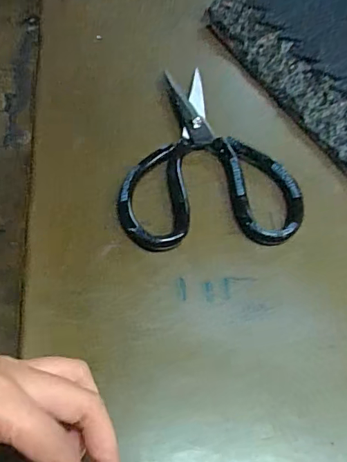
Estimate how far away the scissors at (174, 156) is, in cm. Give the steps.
Edges: (116, 200), (304, 201)
Physical size across the line of sight ≈ 14.8 cm
Size in pixels = √((304 − 116)² + (201 − 200)²) = 188 px
Focal length ≈ 470 px
Depth = focal length × physical size ÷ size in pixels = 470 × 14.8 ÷ 188 = 37.0 cm
